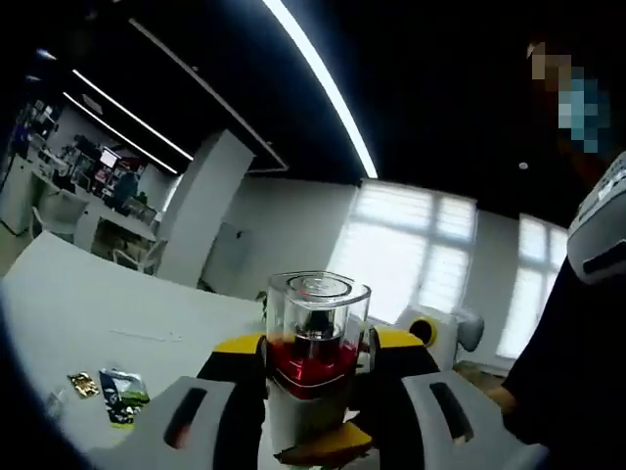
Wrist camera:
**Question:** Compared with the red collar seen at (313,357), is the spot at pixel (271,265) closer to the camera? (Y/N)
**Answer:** N

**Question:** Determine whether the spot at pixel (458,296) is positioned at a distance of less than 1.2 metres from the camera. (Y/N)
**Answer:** N

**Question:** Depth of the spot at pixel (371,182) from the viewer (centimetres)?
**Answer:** 299.3 centimetres

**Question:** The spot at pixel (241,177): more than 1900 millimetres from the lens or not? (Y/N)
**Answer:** Y

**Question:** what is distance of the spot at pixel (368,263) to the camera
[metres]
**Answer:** 2.597 metres

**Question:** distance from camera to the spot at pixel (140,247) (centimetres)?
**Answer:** 220.8 centimetres

